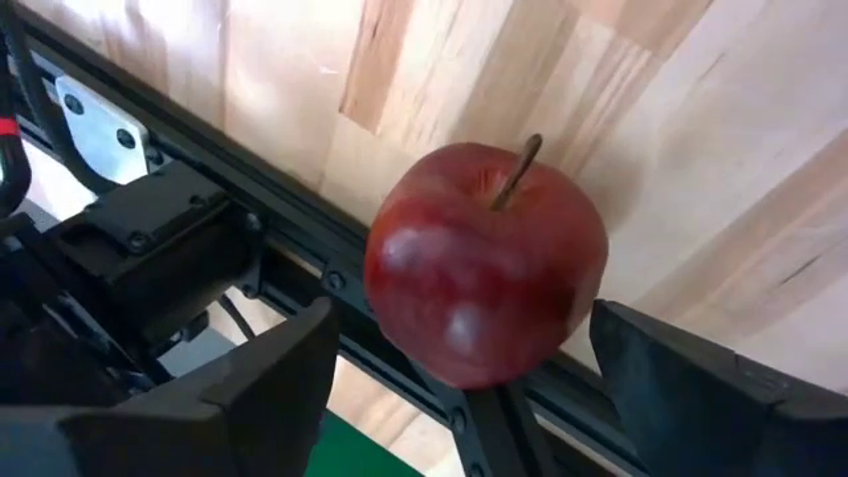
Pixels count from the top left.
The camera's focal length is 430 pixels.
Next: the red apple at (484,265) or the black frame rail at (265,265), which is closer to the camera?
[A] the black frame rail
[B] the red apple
[B]
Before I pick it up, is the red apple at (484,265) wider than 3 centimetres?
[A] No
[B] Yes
[B]
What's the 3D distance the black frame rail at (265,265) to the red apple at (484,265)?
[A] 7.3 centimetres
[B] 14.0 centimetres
[B]
